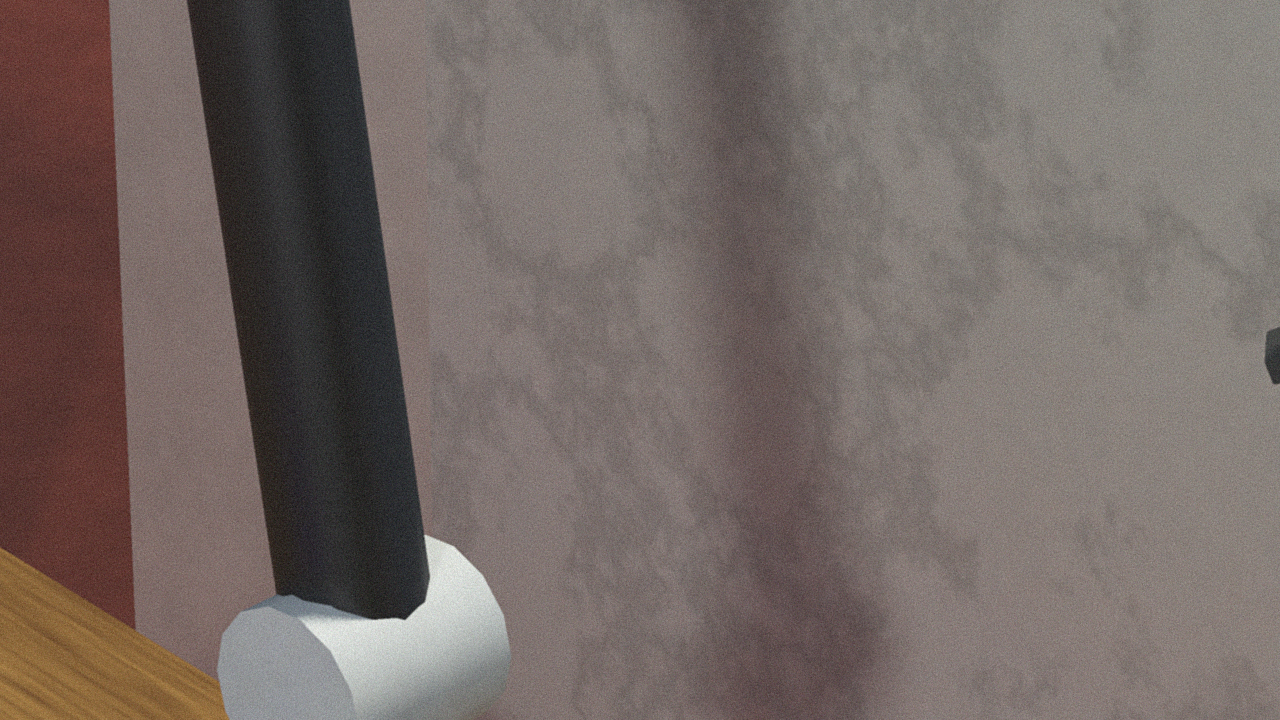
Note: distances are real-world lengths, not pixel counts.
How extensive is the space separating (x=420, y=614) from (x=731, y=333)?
18.92 inches

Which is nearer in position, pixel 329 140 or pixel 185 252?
pixel 329 140

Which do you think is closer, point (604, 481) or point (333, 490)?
point (333, 490)

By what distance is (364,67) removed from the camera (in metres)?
2.530

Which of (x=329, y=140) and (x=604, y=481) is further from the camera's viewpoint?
(x=604, y=481)

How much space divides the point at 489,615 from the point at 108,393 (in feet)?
7.688

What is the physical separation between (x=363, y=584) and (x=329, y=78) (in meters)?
0.137

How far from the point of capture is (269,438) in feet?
4.333

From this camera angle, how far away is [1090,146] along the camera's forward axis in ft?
5.356

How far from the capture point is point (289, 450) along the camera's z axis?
4.322 feet

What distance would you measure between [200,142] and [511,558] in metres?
0.763

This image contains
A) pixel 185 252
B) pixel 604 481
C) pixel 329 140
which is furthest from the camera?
pixel 185 252

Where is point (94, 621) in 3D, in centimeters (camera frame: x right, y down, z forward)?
(-19.0, 9.1, 175.2)

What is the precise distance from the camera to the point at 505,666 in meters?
1.359

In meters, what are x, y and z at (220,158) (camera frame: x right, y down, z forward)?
(-0.108, -0.052, 1.299)

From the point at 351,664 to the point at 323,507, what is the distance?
0.042 metres

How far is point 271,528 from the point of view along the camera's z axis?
4.375 ft

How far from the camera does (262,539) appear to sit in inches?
107.30

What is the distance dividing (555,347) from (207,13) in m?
0.616

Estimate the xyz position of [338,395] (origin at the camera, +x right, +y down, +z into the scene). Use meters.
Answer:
(-0.079, 0.009, 1.310)

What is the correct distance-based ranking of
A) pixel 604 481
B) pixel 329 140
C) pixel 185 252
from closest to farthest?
pixel 329 140 → pixel 604 481 → pixel 185 252

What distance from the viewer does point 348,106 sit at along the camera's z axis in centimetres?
129.6

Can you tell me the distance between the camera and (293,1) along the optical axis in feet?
4.194
